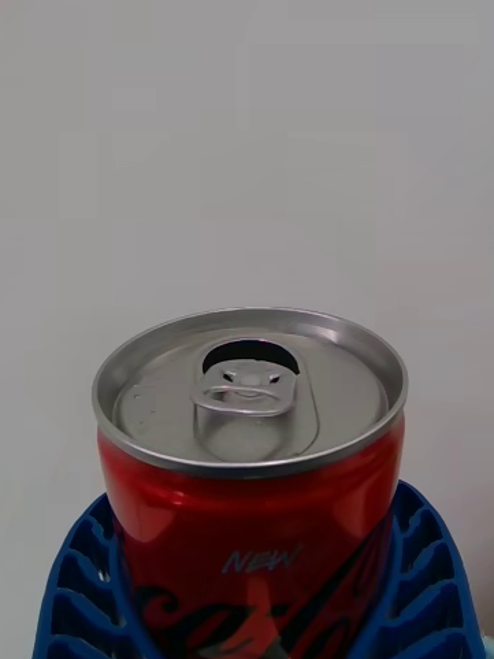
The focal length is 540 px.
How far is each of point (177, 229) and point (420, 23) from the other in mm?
168

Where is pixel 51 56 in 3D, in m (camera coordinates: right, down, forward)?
(-0.101, -0.141, 0.275)

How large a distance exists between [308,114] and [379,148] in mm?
42

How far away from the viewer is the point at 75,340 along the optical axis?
0.982ft

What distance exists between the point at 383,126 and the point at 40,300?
0.207 metres

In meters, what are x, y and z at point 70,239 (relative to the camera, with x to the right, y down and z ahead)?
(-0.094, -0.049, 0.289)

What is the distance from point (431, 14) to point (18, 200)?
23.8 cm

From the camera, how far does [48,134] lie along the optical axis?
0.279 metres

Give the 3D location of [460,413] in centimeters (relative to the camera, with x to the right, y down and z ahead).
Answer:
(12.2, 4.7, 30.4)

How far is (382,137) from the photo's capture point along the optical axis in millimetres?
280

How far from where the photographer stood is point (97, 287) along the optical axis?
0.967 ft

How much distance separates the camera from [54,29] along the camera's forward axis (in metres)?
0.273

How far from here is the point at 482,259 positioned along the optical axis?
0.288 metres

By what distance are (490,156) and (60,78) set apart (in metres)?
0.230

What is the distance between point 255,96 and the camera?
276 millimetres

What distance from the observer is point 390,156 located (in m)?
0.281

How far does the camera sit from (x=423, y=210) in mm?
285

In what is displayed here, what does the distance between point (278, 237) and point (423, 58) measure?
4.77 inches
